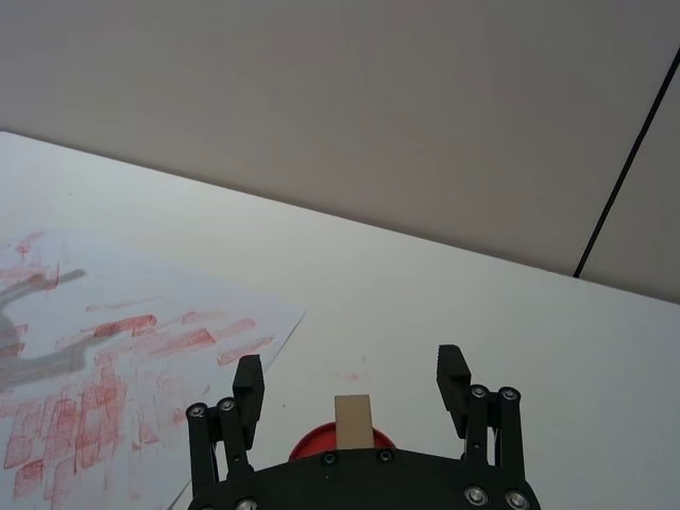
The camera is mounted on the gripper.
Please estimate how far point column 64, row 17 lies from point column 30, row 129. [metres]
0.173 m

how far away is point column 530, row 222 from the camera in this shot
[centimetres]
39.7 cm

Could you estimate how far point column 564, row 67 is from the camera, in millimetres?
330 mm

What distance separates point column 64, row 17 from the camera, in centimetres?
46.0 cm

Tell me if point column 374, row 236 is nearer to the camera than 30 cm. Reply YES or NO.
NO

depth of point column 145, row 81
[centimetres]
46.7 cm

